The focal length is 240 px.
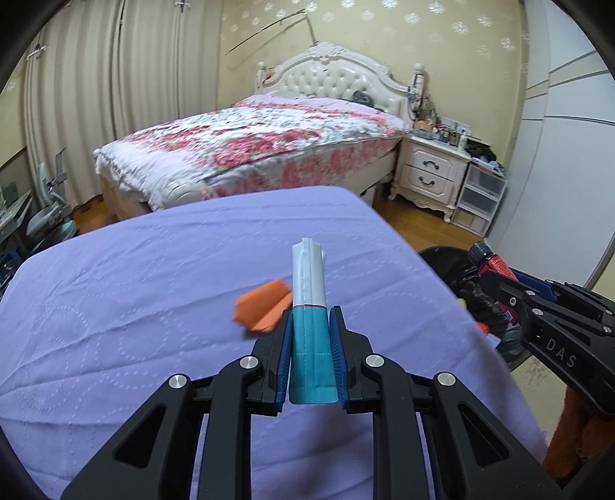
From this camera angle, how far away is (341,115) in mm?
1310

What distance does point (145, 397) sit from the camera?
125mm

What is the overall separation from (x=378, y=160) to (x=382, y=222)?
1.153 metres

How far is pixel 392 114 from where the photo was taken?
1680 mm

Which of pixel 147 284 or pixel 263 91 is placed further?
pixel 263 91

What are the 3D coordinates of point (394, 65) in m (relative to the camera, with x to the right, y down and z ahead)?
(0.734, -1.693, 1.444)

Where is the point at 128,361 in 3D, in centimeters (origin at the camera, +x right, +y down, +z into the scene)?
(-15.8, 8.9, 14.4)

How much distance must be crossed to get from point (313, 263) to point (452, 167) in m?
1.714

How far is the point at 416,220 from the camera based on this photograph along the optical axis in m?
1.576

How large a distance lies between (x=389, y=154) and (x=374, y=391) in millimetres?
1653

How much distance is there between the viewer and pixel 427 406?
0.061 meters

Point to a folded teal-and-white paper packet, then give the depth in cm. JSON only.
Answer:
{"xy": [308, 292], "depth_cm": 12.2}

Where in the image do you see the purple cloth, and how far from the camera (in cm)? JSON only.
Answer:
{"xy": [135, 308], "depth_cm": 18.7}

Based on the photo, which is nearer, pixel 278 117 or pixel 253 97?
pixel 278 117

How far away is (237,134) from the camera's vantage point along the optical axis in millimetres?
729

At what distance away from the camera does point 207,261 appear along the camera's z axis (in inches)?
9.71

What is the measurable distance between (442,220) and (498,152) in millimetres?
842

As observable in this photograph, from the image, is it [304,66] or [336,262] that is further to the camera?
[304,66]

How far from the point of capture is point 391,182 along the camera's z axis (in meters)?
1.720
